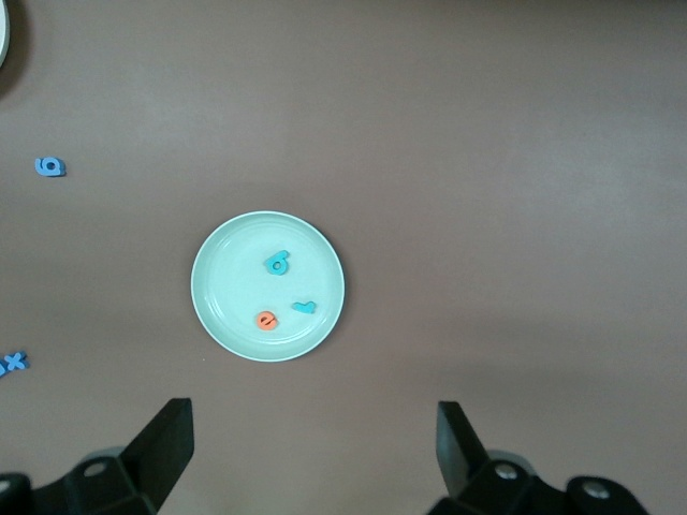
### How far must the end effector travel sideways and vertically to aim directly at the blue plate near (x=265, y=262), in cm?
9.2 centimetres to the left, 1.1 centimetres up

